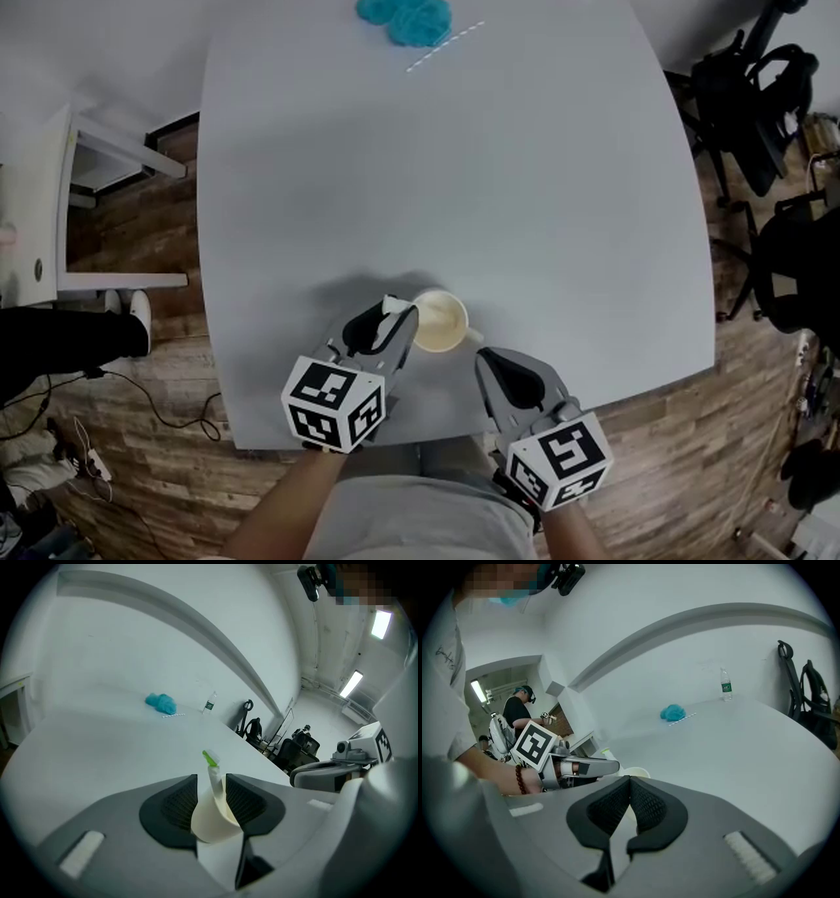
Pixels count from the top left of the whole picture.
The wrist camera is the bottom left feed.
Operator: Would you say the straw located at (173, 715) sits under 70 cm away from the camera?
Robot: Yes
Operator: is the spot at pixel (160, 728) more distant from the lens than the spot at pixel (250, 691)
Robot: No
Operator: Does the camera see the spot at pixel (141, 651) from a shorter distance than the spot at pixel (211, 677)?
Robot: Yes
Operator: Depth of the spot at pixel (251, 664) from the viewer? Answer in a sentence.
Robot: From the viewpoint of this photo, the spot at pixel (251, 664) is 98.1 cm away.
